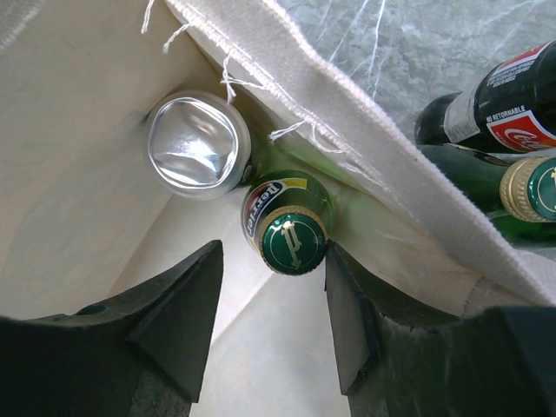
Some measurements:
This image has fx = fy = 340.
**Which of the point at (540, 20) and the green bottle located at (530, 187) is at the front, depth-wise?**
The green bottle located at (530, 187) is nearer.

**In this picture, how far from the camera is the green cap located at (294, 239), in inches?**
Depth: 5.1 in.

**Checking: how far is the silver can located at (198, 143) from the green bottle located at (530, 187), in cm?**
I'd say 14.6 cm.

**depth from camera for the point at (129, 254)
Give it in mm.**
That's 305 mm.

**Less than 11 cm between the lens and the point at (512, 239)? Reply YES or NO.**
NO.

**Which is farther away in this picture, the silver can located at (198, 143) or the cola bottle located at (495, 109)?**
I think the cola bottle.

